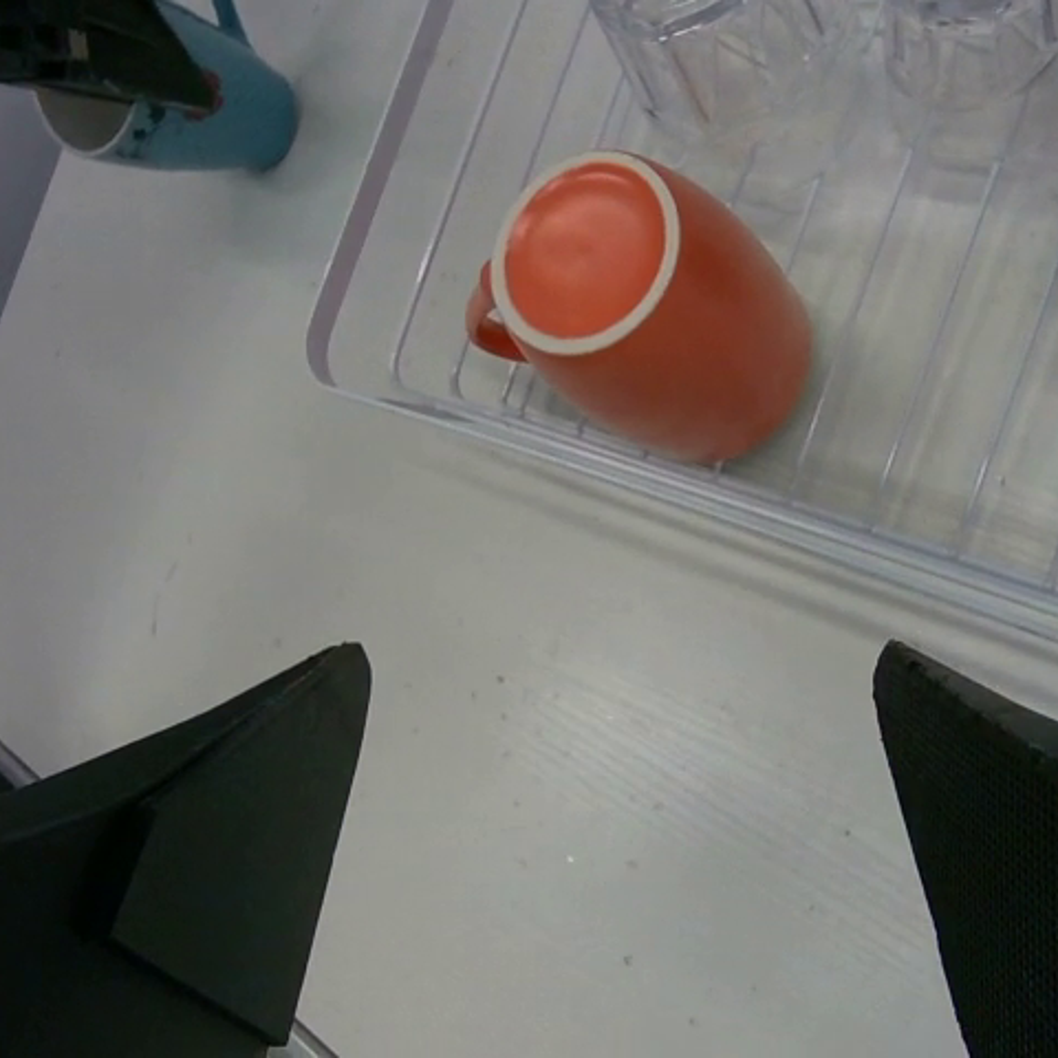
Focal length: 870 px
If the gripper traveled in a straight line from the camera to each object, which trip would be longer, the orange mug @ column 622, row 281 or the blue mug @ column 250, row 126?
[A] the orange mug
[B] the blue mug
B
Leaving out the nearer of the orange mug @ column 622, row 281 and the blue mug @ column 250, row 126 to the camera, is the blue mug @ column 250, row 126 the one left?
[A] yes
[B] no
A
